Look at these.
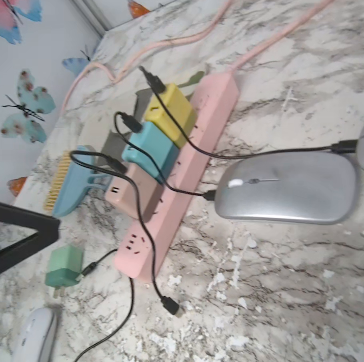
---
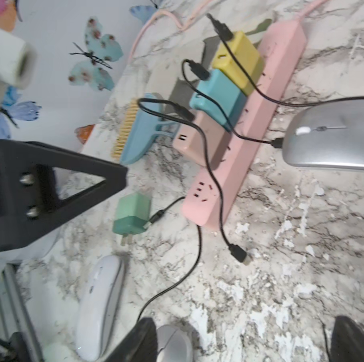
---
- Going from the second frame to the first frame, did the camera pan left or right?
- Right
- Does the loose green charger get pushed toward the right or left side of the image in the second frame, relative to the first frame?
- Right
